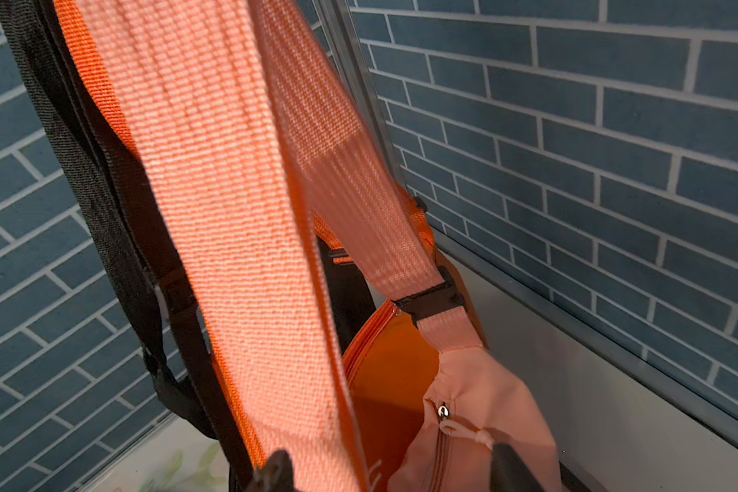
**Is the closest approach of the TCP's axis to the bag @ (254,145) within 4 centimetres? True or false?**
False.

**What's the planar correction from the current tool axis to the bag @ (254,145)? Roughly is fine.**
Left 3 centimetres and up 6 centimetres.

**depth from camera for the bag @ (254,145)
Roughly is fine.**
~9 centimetres.

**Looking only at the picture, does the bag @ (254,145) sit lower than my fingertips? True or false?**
False.

